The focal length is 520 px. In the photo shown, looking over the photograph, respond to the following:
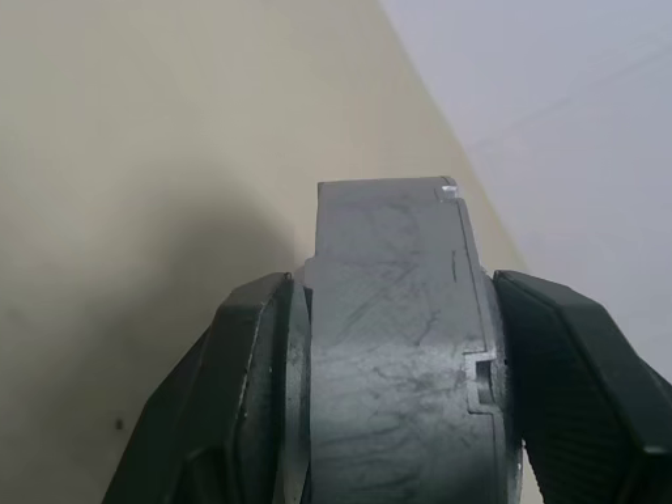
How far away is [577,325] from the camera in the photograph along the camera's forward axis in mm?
70

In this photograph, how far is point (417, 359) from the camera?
76 millimetres

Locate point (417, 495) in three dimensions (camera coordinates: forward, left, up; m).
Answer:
(0.073, -0.011, -0.034)

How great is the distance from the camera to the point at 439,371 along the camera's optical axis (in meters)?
0.075

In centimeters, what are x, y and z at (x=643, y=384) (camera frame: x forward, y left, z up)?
(6.3, -3.8, -1.6)

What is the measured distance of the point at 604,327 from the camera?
0.071 metres

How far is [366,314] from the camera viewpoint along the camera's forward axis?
0.081 m

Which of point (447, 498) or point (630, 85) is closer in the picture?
point (447, 498)

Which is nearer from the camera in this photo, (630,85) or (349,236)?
(349,236)

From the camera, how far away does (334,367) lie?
0.076 meters

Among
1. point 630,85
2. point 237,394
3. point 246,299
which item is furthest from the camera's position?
point 630,85

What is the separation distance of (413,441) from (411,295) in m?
0.023

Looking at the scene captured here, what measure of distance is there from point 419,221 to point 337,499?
0.051m

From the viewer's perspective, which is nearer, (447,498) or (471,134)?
(447,498)

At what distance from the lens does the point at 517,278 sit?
0.288ft

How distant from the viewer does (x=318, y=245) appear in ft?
0.316

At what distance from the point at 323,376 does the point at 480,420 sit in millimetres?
23

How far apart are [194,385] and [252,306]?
0.058 ft

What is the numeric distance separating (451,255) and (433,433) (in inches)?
1.26

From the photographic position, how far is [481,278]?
3.45 inches

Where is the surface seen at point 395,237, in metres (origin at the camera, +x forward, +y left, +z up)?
(0.095, -0.011, 0.003)

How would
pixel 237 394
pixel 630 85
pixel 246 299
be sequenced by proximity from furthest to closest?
pixel 630 85 > pixel 246 299 > pixel 237 394

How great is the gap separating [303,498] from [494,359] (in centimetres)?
3.4
